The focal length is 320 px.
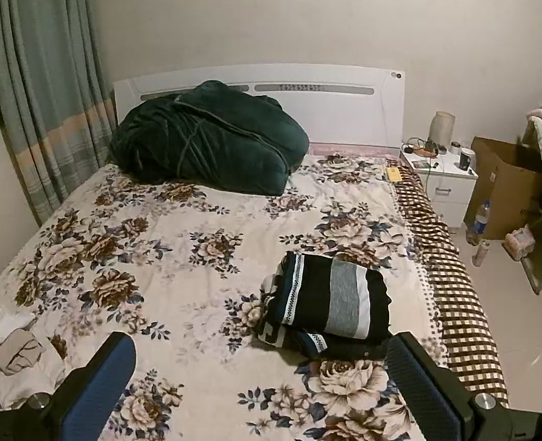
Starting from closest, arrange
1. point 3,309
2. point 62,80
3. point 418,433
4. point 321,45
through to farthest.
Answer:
point 418,433, point 3,309, point 62,80, point 321,45

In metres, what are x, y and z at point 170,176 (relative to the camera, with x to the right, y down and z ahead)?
(-0.448, -0.198, 1.329)

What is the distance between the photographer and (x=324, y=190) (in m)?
1.299

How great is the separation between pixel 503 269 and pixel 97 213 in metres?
2.183

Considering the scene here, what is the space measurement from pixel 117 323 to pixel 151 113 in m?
1.021

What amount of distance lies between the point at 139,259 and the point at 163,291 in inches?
6.72

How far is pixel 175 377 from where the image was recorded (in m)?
0.619

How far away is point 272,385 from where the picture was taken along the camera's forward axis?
61.0 cm

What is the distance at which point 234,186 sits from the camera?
1.281 m

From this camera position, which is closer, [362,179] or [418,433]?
[418,433]

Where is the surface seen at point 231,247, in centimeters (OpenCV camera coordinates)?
(-12.7, 8.7, 99.3)

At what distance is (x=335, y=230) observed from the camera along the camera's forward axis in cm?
107.3

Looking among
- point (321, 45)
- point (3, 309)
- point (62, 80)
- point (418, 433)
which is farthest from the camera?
point (321, 45)

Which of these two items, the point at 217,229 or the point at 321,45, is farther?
the point at 321,45

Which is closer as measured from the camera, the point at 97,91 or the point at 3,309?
the point at 3,309

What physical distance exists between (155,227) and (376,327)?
0.815m

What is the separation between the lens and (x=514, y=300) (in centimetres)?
129.5

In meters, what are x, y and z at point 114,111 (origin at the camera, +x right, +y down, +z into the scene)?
(-0.998, -0.720, 1.745)

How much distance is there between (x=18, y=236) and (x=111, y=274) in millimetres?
906

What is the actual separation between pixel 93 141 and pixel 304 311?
63.45 inches

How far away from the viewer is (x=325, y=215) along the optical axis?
1.145m

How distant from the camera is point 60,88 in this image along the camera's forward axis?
1238 millimetres

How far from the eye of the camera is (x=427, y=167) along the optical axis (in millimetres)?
1574
